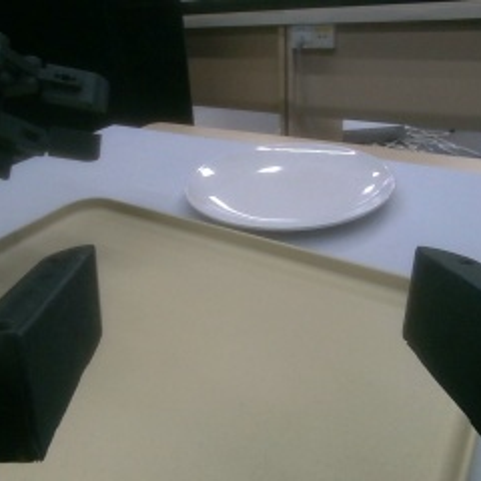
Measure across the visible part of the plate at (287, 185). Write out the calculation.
Real size ≈ 19.7 cm
Edge pixels: (187, 187), (393, 187)
Apparent size = 393 − 187 = 206 px
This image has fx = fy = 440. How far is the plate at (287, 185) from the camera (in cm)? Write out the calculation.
Distance = focal length × real size ÷ apparent size = 440 × 19.7 ÷ 206 = 42.1 cm
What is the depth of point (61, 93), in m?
0.271
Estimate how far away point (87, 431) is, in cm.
22.0
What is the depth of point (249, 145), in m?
0.566
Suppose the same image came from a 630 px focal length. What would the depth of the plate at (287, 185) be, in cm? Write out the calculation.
Distance = focal length × real size ÷ apparent size = 630 × 19.7 ÷ 206 = 60.2 cm
